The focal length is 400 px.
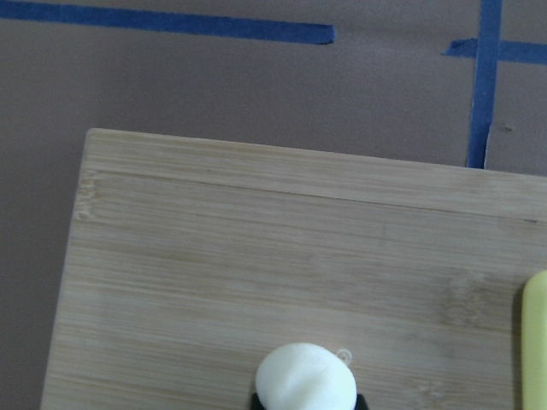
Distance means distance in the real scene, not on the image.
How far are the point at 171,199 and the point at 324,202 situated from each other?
0.07 m

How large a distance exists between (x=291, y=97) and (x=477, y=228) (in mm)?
100

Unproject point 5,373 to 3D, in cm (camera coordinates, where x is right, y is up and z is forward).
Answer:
(-12.6, -8.0, 18.4)

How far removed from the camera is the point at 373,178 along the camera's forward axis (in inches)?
6.66

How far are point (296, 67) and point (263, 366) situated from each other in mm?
134

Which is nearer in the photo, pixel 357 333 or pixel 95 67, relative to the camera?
pixel 357 333

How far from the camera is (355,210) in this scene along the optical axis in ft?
0.55

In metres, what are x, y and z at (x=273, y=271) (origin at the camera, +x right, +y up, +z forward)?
(-0.001, -0.029, 0.168)

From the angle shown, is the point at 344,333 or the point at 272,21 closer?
the point at 344,333

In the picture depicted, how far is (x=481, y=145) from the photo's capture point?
182mm

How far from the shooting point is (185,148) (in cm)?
17.5

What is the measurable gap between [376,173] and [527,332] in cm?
8.4

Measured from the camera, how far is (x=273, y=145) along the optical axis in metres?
0.19

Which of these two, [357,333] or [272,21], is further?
[272,21]

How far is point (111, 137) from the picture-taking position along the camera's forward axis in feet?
0.58

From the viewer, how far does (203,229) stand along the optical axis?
17.2cm

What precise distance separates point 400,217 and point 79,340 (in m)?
0.15

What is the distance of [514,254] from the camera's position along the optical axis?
16.1 cm

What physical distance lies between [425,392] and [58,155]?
7.75 inches

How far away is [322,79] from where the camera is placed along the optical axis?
0.619 ft

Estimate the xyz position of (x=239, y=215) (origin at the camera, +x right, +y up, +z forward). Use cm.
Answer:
(-1.5, -0.5, 17.1)
